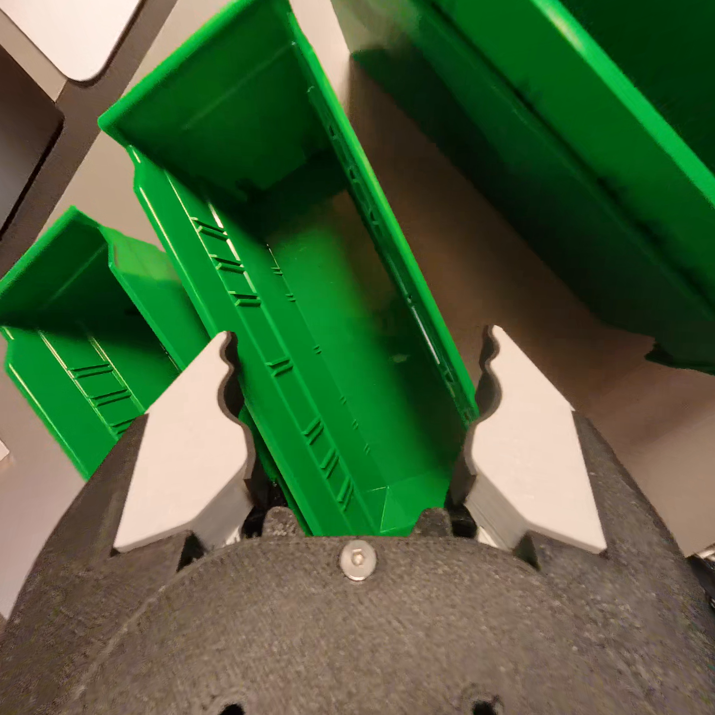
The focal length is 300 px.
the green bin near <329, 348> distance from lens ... 9.3 inches.
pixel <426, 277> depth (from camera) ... 8.9 inches.
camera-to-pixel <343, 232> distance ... 8.7 inches.
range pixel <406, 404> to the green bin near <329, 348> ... 2.9 inches.
